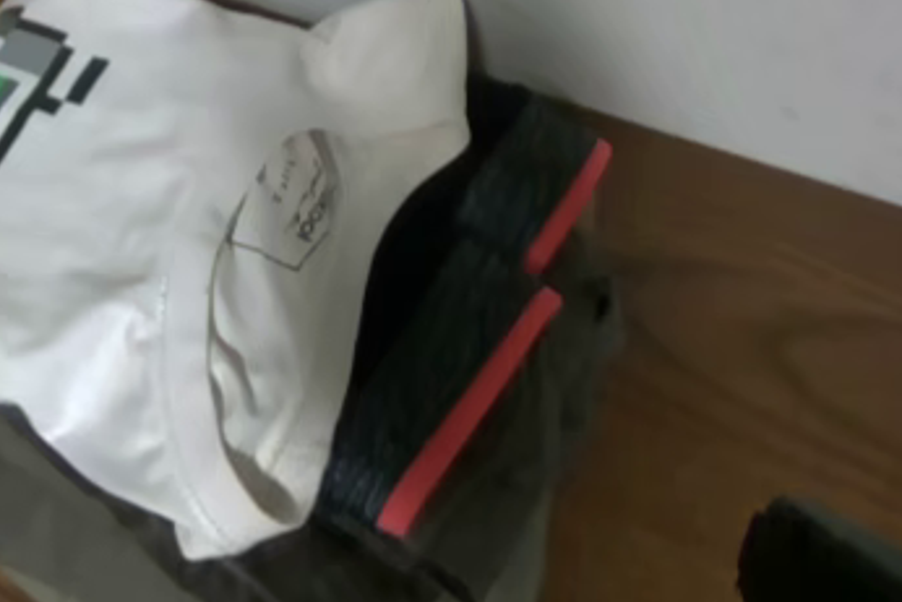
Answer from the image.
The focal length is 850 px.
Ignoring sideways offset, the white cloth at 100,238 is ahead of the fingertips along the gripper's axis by 21.5 cm.
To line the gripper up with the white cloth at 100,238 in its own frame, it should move 9.3 cm to the left and 6.6 cm down.
